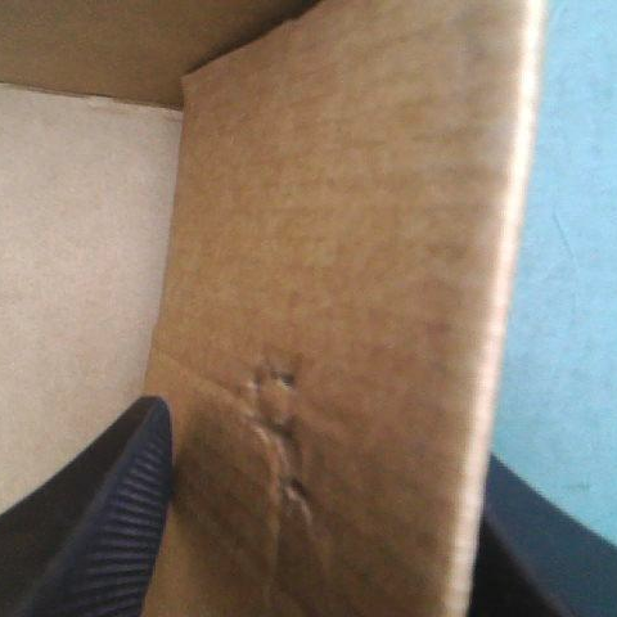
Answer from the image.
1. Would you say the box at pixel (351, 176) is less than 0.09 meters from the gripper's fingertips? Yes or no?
Yes.
